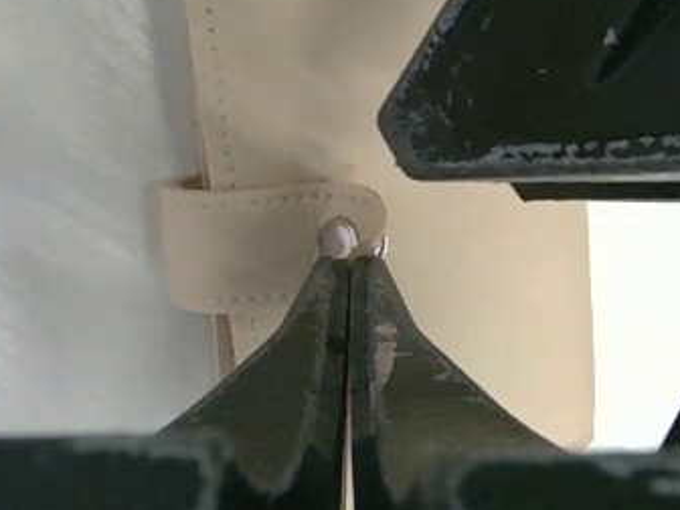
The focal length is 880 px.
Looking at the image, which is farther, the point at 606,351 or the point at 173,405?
the point at 606,351

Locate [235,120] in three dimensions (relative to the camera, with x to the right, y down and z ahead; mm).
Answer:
(-18, -23, 148)

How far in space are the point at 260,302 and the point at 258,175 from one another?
0.02 m

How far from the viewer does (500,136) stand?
0.340 ft

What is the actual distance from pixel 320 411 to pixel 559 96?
0.04 meters

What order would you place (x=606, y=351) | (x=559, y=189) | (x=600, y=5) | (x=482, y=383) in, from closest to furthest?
(x=600, y=5)
(x=559, y=189)
(x=482, y=383)
(x=606, y=351)

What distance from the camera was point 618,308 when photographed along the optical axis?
0.20 metres

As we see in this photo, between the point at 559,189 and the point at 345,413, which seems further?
the point at 559,189

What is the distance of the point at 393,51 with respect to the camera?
0.500 ft

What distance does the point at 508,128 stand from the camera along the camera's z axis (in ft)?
0.34

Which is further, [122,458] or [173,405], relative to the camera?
[173,405]

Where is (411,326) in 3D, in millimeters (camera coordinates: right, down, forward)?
(9, 9, 110)

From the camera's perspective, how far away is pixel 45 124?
6.05 inches

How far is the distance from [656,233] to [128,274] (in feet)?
0.39

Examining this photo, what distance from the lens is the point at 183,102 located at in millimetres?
161

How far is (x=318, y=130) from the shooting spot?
5.96 inches

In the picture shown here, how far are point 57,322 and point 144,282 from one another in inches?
0.66

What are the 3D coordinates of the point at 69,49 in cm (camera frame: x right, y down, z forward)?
(-4.8, -3.6, 15.3)

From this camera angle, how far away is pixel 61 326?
0.16 m

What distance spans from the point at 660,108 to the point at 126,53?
0.334 feet

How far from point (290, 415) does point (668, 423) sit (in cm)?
15.4

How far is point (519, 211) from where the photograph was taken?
0.556ft

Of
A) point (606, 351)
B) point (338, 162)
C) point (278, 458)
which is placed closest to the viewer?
point (278, 458)
